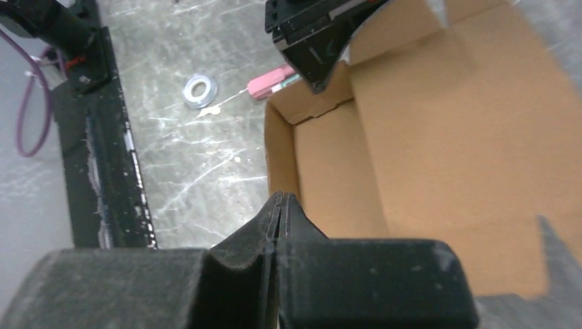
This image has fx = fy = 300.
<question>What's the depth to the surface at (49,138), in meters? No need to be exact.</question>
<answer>The camera is 0.46m from the surface at (49,138).</answer>
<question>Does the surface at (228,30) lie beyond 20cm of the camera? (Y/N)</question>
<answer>Y</answer>
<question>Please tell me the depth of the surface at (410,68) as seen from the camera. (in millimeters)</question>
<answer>Roughly 256mm from the viewpoint.</answer>
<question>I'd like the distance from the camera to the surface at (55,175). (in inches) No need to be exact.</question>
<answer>That's 17in.</answer>
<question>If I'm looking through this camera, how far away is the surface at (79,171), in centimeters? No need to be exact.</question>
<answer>The depth is 42cm.</answer>
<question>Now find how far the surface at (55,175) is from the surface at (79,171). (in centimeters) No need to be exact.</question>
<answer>Around 5cm, point to point.</answer>
